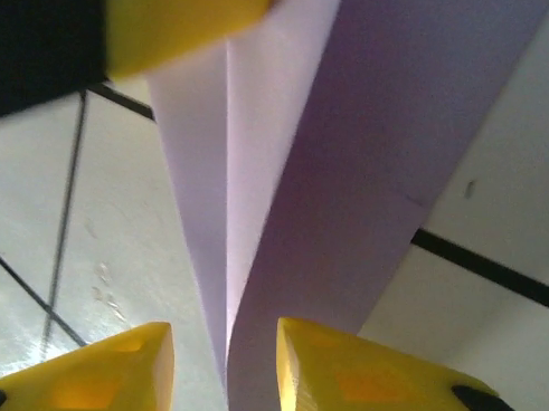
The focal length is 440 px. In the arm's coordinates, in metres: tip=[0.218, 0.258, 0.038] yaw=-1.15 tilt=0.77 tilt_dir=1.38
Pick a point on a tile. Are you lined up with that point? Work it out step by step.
Tile: at (128, 275)
Spot straight below the gripper: (289, 306)
Gap right in the image ≈ -0.064 m
Gap up in the image ≈ -0.002 m
Image right, in the arm's axes = (cos(yaw), sin(yaw)) = (cos(-1.15), sin(-1.15)) = (0.408, -0.913)
Image up, in the arm's axes = (-sin(yaw), cos(yaw)) = (0.913, 0.408)
Move = gap right × image right + gap up × image up = -0.064 × (0.408, -0.913) + (-0.002) × (0.913, 0.408) = (-0.028, 0.058) m
Target = tip + move = (0.218, 0.258) + (-0.028, 0.058) = (0.190, 0.316) m
Length of the move = √((-0.028)² + 0.058²) = 0.064 m
Lined up (within 0.02 m)? 0.064 ≥ 0.02, so no
